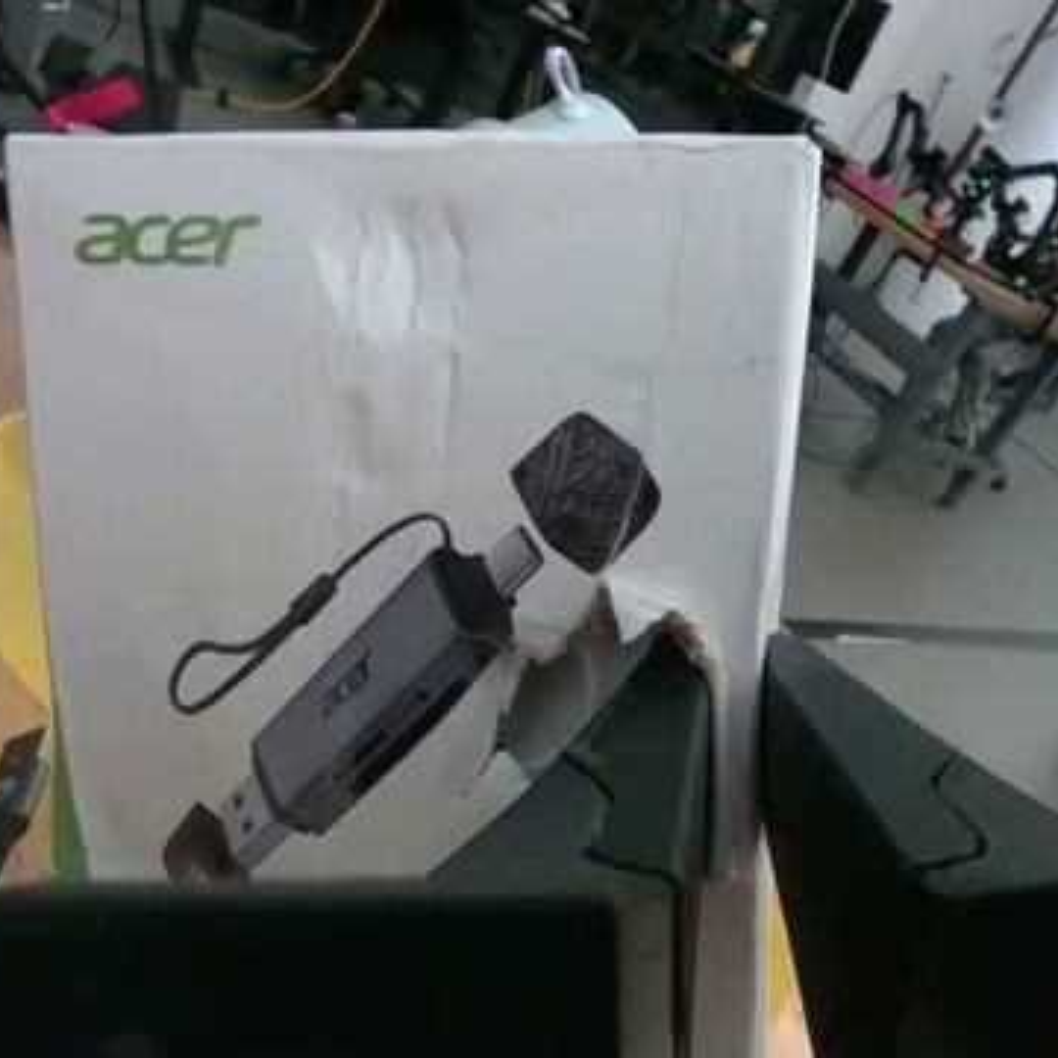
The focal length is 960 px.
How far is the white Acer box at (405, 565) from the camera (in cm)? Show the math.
Actual size ≈ 7.9 cm
Edge pixels: (42, 558), (780, 573)
Apparent size = √((780 − 42)² + (573 − 558)²) = 738 px
Distance from the camera = focal length × actual size ÷ apparent size = 960 × 7.9 ÷ 738 = 10.3 cm
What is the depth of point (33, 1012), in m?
0.04
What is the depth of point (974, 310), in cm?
335.6
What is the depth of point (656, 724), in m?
0.08
